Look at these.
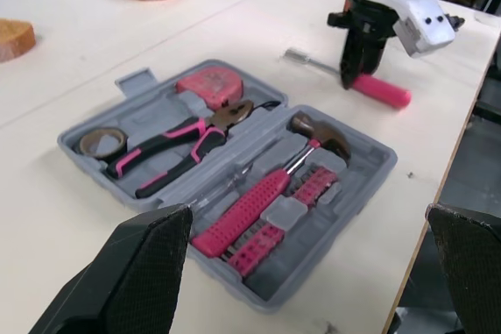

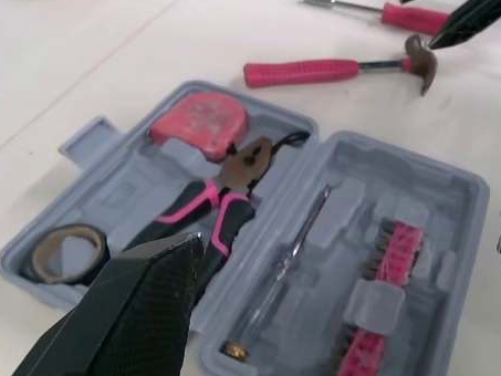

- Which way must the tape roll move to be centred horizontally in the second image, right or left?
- right
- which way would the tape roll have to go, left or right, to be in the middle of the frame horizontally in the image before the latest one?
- right
